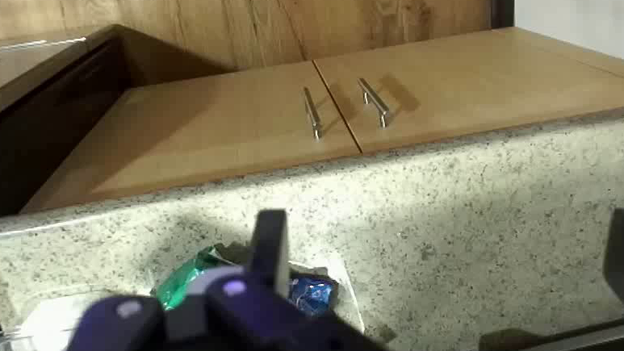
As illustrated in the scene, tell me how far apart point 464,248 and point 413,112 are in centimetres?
22.7

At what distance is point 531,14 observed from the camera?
48.03 inches

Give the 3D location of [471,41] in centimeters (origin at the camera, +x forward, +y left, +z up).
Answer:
(124.4, -33.9, 28.5)

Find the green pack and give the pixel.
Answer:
[185, 278]

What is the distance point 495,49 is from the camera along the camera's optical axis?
1.122m

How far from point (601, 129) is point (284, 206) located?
33.6 centimetres

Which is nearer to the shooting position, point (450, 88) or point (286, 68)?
point (450, 88)

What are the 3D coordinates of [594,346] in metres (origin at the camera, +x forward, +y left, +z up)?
(0.651, -0.318, -0.193)

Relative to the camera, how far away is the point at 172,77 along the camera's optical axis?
1.383 metres

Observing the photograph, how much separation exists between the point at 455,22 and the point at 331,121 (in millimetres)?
709

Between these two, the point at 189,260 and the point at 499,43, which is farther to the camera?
the point at 499,43

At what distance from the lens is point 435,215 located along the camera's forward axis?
617 millimetres

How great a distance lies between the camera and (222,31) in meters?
1.357

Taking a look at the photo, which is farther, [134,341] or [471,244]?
[471,244]

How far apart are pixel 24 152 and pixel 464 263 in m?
0.544

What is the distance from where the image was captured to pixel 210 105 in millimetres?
1050

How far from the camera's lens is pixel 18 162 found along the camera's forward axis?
2.374 feet

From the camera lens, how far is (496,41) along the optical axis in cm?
119.6
